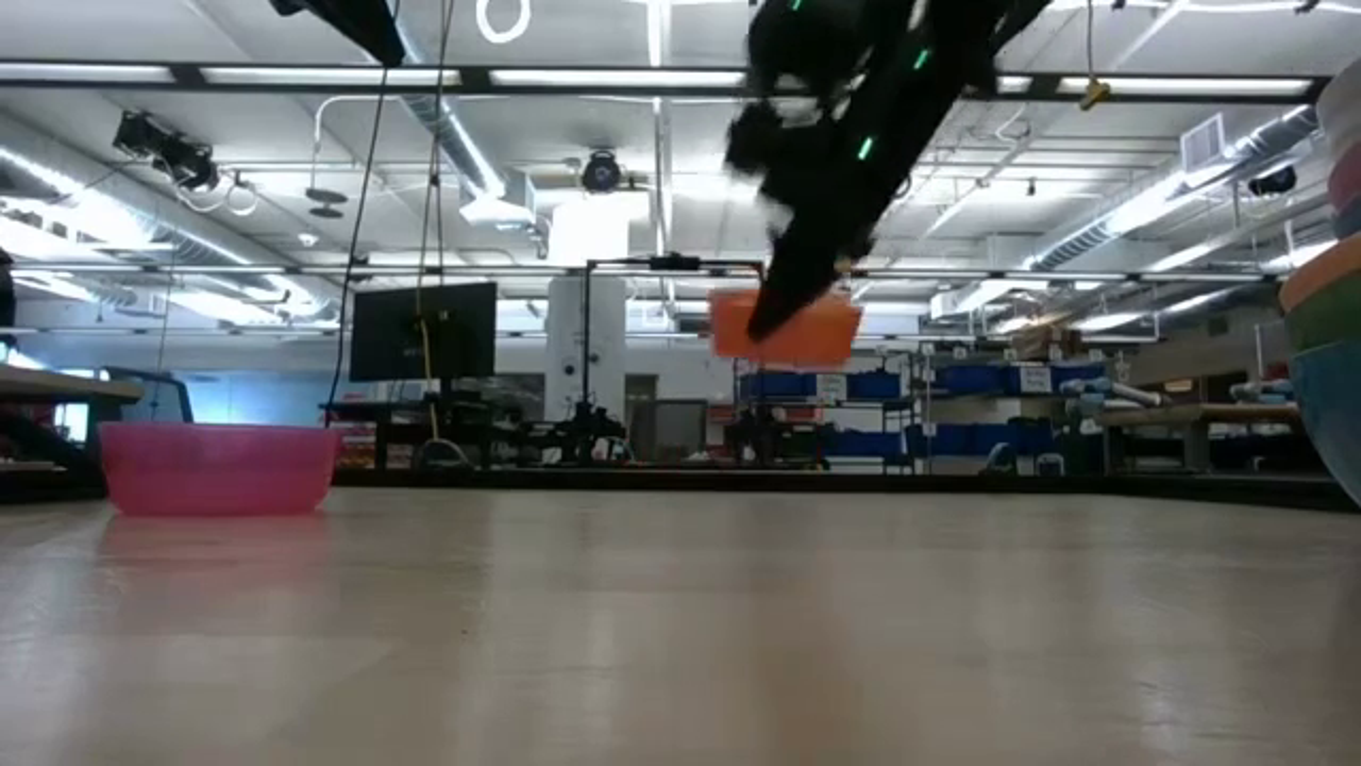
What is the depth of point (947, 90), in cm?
41.6
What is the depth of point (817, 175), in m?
0.435
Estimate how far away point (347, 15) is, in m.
0.435
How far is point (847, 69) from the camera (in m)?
0.433
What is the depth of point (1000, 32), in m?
0.429
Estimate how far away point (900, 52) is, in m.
0.414
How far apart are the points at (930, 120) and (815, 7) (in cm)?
9.9
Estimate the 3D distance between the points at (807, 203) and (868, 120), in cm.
9.3
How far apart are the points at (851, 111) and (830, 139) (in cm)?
2.0
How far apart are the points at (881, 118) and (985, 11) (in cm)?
8.1
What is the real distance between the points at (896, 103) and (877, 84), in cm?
1.8
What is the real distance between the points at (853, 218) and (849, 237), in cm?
1.0
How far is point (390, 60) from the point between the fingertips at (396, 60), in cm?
0.8
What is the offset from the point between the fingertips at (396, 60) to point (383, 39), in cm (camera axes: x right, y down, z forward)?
-0.1, -0.6, -1.8
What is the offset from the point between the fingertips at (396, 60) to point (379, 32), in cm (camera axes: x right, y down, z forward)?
-0.3, -0.8, -2.1
